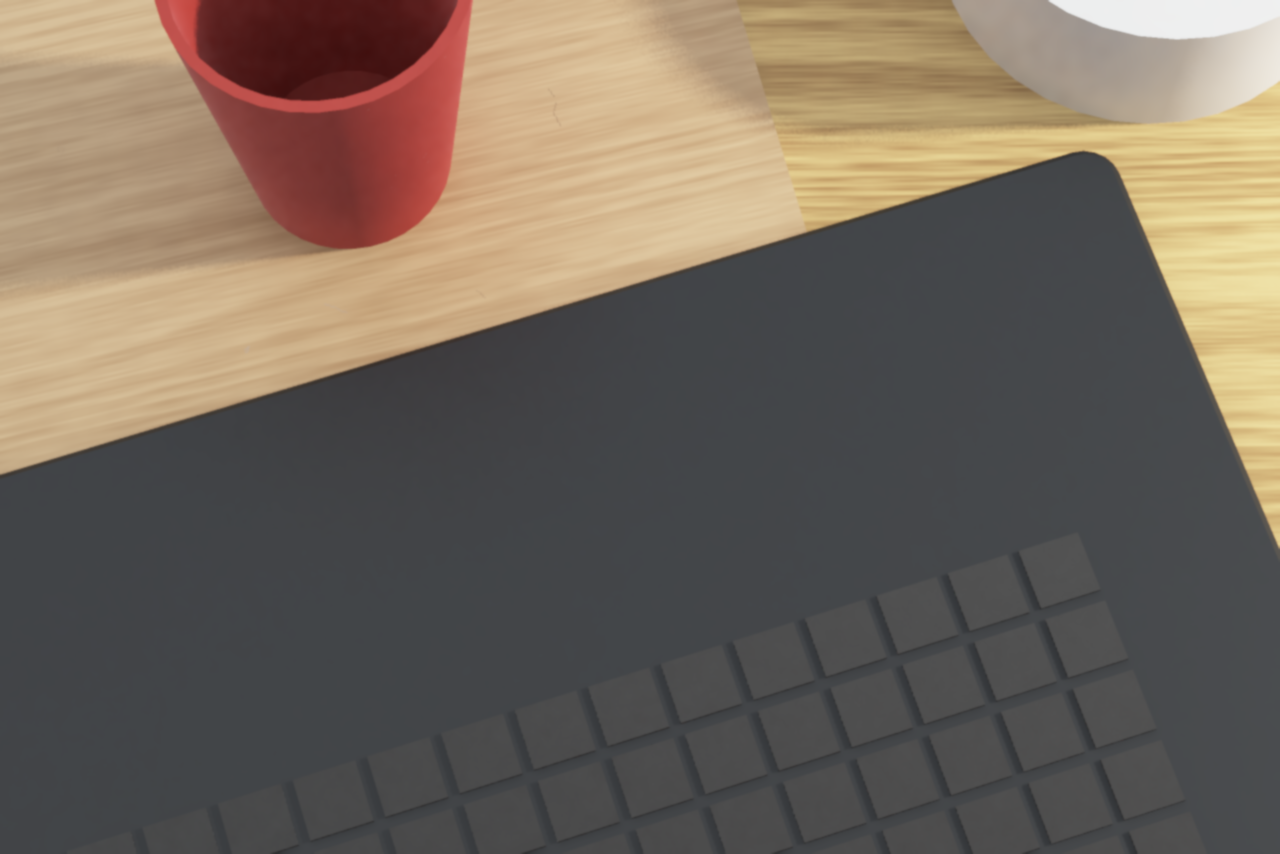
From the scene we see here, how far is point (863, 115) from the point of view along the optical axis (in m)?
0.849

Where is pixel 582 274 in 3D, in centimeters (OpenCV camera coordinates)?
(-1.5, -4.0, 83.1)

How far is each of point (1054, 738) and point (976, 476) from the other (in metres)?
0.071

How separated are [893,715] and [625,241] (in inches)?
5.93

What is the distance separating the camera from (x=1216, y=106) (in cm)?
84.5

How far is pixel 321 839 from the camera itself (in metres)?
0.763

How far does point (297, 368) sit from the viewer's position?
822 millimetres

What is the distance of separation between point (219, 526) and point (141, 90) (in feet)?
0.438

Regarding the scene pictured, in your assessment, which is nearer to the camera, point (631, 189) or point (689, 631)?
point (689, 631)

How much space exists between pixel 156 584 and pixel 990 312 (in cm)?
22.5

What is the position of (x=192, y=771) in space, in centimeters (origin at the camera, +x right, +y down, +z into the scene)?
(-11.0, 8.5, 77.0)

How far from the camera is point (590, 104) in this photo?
0.850 m

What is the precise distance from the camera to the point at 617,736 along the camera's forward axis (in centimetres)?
77.2

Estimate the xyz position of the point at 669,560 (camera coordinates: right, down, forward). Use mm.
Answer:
(7, 34, 790)

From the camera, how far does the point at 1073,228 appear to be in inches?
32.41

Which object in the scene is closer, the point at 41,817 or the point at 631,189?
the point at 41,817

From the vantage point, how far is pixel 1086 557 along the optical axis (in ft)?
2.588

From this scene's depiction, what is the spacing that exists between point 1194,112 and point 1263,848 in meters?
0.204

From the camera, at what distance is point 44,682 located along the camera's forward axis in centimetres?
77.8

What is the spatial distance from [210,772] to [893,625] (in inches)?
6.81

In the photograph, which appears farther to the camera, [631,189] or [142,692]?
[631,189]
